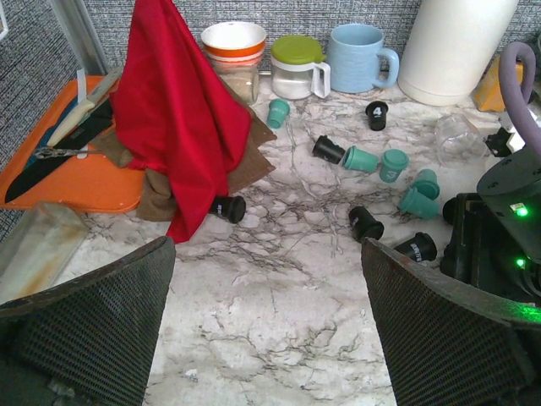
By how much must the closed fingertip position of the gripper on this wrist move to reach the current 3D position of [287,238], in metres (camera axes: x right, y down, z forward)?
(0.029, 0.026, 0.271)

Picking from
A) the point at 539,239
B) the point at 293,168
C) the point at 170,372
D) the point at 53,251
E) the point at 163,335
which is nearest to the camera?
the point at 539,239

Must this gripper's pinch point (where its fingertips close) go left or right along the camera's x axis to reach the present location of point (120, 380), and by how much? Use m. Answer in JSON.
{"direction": "left", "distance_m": 0.038}

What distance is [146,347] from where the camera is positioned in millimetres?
117

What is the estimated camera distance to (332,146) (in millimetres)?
480

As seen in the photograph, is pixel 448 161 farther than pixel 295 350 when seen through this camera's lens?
Yes

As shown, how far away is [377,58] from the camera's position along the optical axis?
553 millimetres

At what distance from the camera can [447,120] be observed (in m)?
0.50

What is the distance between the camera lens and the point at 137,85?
0.43 metres

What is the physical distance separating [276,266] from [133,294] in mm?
301

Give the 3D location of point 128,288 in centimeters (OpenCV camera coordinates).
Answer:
(-4.3, 2.6, 10.1)

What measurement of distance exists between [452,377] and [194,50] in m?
0.41

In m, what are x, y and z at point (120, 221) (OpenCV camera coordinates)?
(-0.198, 0.022, 0.436)

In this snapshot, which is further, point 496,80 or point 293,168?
point 496,80

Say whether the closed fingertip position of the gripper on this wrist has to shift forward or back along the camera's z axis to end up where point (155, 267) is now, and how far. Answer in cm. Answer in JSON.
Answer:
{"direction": "back", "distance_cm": 2.6}

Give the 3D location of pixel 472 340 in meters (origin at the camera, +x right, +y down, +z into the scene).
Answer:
(0.043, 0.029, 0.069)

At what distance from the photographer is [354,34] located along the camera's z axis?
0.58m

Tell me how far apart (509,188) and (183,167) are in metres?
0.32

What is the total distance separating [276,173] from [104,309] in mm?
411

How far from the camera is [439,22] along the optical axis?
19.44 inches

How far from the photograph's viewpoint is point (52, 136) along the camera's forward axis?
518mm

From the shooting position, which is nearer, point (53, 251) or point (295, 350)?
point (295, 350)

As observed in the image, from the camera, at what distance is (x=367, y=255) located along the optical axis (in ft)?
0.47

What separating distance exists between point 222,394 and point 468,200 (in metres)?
0.30

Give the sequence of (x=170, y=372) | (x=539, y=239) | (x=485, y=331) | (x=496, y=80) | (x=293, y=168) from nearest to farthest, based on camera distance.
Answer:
1. (x=485, y=331)
2. (x=539, y=239)
3. (x=170, y=372)
4. (x=293, y=168)
5. (x=496, y=80)

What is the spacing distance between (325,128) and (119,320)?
49.8cm

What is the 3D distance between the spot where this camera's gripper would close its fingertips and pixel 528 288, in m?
0.23
